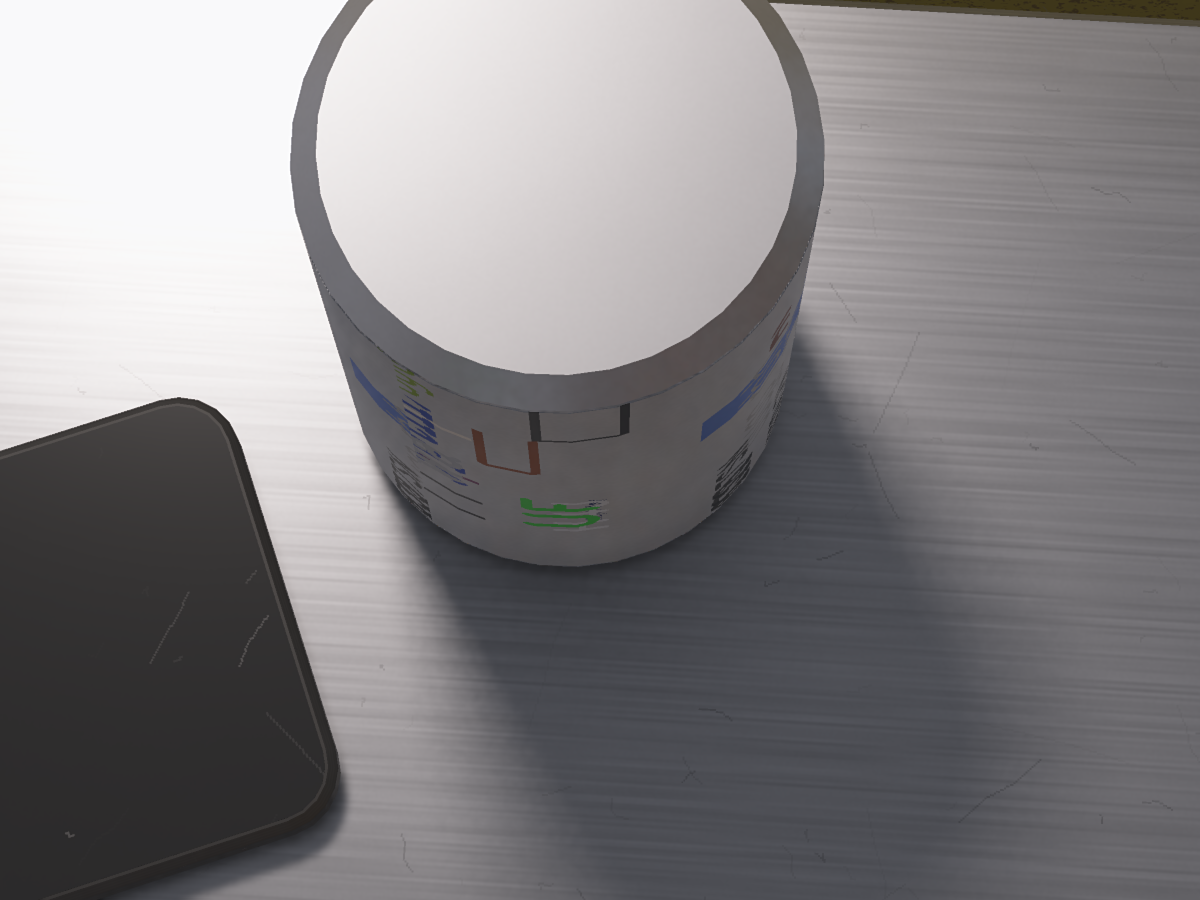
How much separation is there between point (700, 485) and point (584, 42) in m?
0.090

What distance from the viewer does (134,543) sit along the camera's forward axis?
1.749 feet

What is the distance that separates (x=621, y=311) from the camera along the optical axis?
17.18 inches

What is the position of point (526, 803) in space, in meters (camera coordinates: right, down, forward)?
(-0.012, 0.058, 0.531)

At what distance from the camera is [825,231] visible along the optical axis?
21.82 inches

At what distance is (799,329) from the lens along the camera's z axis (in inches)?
21.66

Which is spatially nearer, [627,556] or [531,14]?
[531,14]

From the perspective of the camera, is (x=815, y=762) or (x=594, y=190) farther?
(x=815, y=762)

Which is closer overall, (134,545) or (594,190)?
(594,190)

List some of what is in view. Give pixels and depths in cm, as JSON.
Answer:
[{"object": "can", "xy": [561, 255], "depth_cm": 43.8}]

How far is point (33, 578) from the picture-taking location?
532 mm

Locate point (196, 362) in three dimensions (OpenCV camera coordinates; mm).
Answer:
(-69, -15, 549)

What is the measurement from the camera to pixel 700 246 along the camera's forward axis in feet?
1.439

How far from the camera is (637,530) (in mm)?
518

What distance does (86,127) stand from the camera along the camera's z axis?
22.03 inches

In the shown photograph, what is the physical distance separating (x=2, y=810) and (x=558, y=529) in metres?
0.102

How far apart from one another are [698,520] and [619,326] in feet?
0.339

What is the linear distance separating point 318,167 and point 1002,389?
0.153 m
